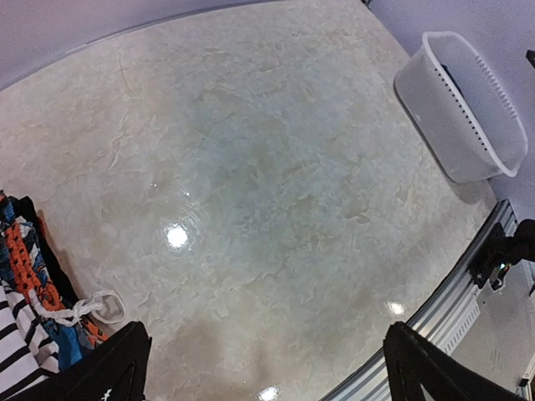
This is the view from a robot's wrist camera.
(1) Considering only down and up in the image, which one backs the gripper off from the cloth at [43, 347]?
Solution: up
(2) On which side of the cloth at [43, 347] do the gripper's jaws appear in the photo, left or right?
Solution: right
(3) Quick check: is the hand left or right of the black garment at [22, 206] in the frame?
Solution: right
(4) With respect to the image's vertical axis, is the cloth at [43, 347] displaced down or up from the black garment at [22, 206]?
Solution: down
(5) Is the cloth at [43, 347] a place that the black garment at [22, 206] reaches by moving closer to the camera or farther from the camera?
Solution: closer
